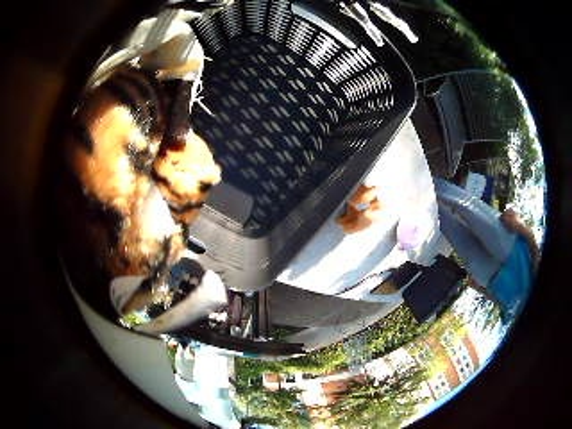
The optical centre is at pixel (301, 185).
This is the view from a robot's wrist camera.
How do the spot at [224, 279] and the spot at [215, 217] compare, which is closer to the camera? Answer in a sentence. It looks like the spot at [224, 279] is nearer.
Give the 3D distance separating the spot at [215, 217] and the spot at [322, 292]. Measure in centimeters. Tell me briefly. Around 46.1 cm.
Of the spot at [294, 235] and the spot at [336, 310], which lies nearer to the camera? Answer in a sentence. The spot at [294, 235] is closer.
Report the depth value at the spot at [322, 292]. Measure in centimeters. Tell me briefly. Maybe 44.5 cm.
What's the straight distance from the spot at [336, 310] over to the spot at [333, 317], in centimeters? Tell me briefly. approx 31.0 cm
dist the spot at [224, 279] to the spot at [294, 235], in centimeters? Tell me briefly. Roughly 11.8 cm in a straight line.
